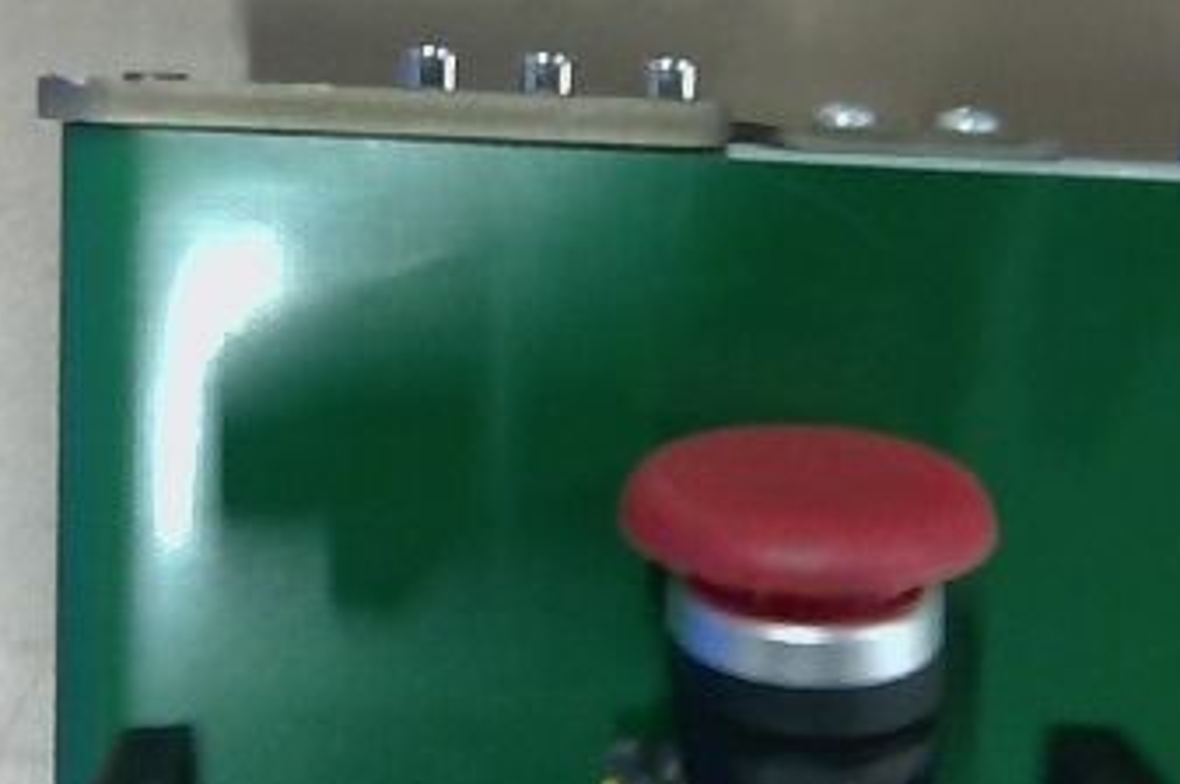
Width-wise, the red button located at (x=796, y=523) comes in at 2.4 cm.
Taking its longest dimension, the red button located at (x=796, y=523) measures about 4.3 cm.
